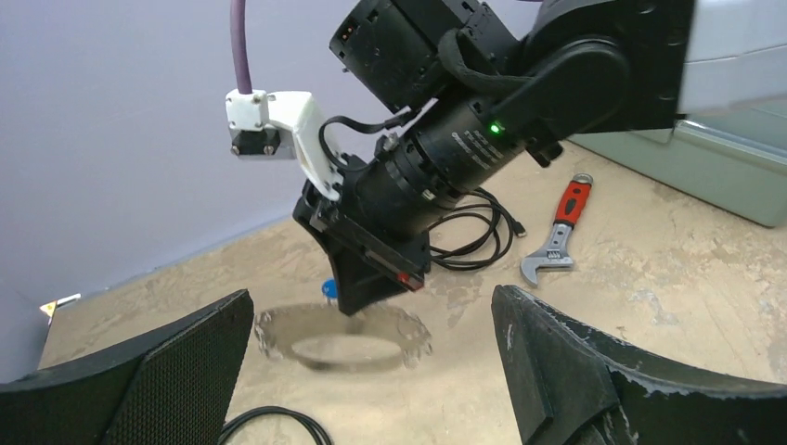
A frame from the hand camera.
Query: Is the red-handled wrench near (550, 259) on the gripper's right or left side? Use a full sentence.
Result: For alignment with the red-handled wrench near (550, 259), the direction of travel is right.
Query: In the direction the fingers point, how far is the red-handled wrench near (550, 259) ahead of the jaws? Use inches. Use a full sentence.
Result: Along where the gripper points, the separation between its tips and the red-handled wrench near (550, 259) is 10 in.
